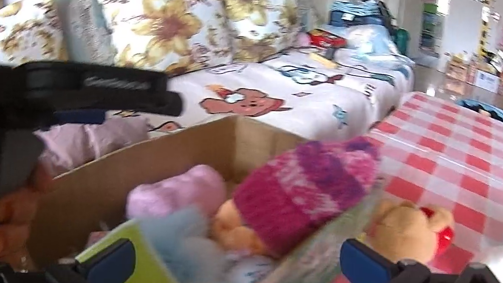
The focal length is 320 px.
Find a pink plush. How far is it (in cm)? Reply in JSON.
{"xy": [177, 197], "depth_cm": 29.3}
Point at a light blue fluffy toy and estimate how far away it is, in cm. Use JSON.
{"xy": [190, 239], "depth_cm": 23.6}
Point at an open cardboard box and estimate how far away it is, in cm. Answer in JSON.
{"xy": [139, 163], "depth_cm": 31.6}
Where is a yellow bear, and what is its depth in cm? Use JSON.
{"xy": [407, 231], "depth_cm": 25.9}
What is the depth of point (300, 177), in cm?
20.1
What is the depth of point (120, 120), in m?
0.581
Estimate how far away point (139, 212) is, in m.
0.284
